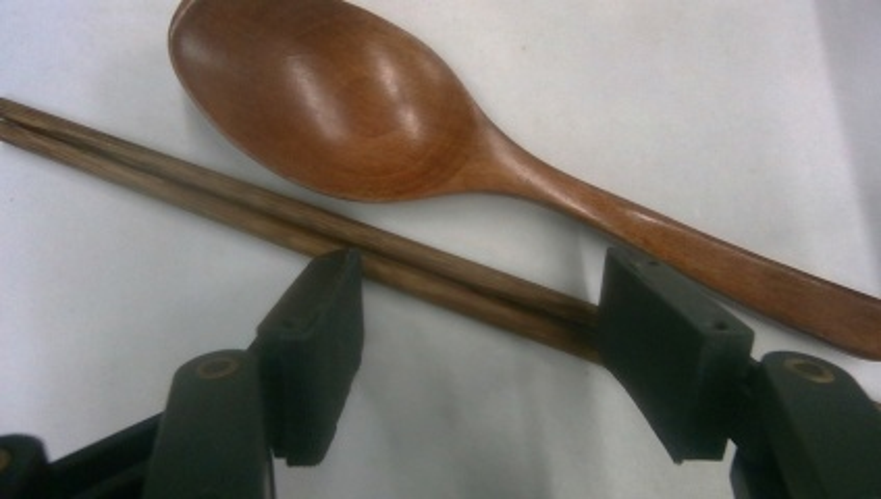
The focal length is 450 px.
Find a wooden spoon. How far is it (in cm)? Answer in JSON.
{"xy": [323, 88], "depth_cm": 9.2}
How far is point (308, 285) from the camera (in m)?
0.075
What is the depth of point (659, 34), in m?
0.119
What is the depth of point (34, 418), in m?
0.100
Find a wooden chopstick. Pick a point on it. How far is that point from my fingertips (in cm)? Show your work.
Where the fingertips would meet: at (475, 276), depth ≈ 11.2 cm
Wooden chopstick: at (460, 285), depth ≈ 10.7 cm
Ahead = object depth − fingertip depth = 10.7 − 11.2 = -0.5 cm
Right of the fingertips ≈ -0.4 cm
Down from the fingertips ≈ 0.2 cm
Straight-line distance = √(ahead² + right² + down²) = √((-0.5)² + (-0.4)² + 0.2²) = 0.7 cm
